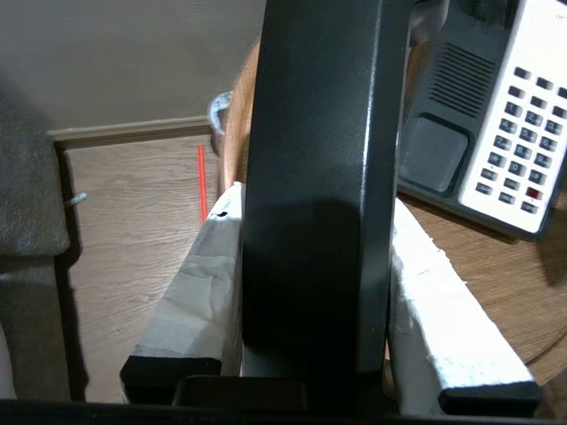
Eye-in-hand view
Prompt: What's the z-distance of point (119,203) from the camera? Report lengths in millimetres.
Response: 881

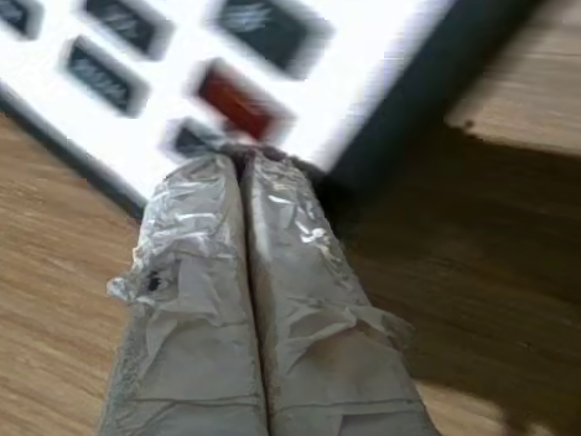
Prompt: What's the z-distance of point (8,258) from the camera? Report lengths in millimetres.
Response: 198

